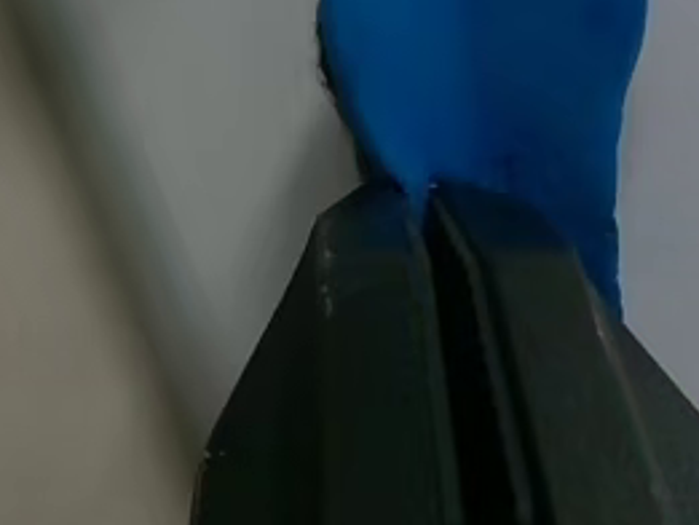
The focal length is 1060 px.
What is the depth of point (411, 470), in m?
0.06
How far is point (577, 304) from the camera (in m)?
0.07
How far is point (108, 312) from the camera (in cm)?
13.7
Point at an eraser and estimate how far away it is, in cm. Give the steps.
Pixel: (491, 41)
Edge pixels: (328, 82), (621, 109)
Size in pixels = sqrt((621 - 328)**2 + (109 - 82)**2) = 294 px
Real size ~ 3.1 cm
Distance from the camera = focal length * real size / size in pixels = 1060 * 3.1 / 294 = 11.2 cm
